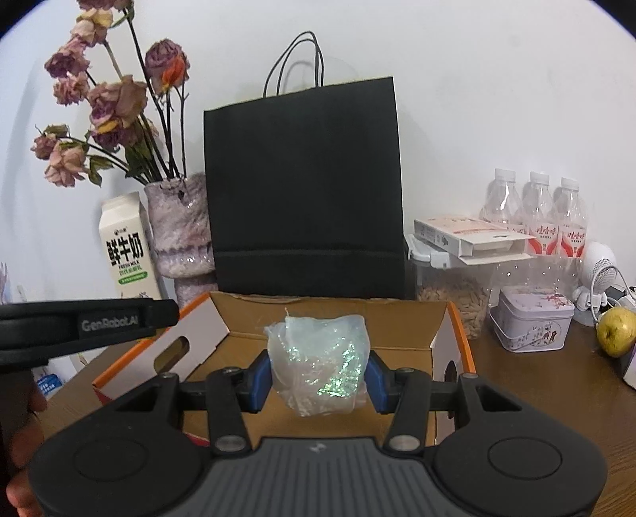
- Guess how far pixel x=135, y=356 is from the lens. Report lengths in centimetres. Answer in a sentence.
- From the lens, pixel x=135, y=356 is about 26.7 centimetres away.
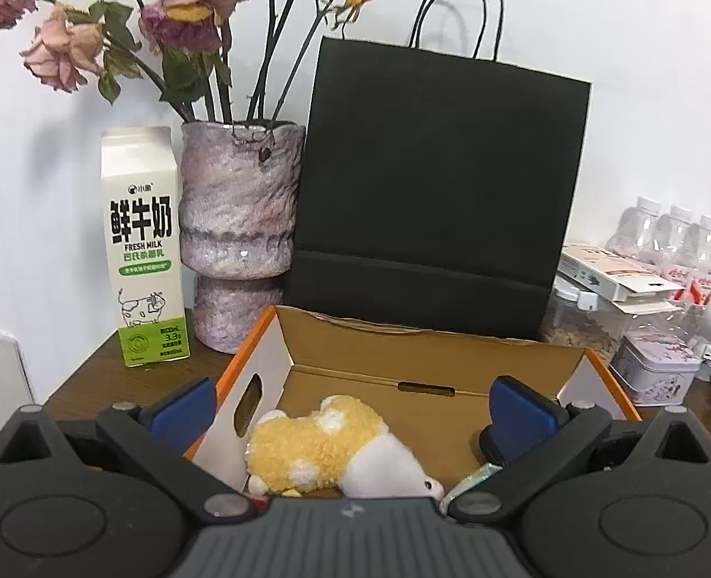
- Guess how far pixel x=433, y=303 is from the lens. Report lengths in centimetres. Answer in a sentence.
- From the lens, pixel x=433, y=303 is about 40.7 centimetres away.
